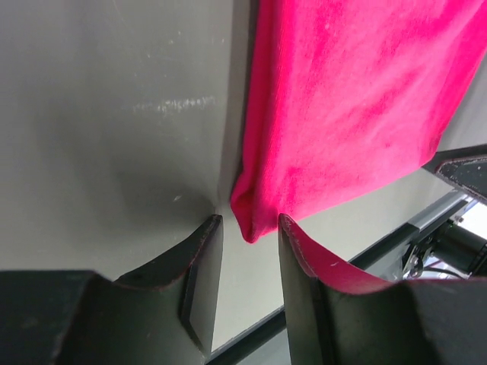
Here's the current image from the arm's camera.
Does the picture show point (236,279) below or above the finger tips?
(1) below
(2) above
1
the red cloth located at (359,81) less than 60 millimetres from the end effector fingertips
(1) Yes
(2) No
2
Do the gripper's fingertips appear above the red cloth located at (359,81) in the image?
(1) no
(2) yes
1
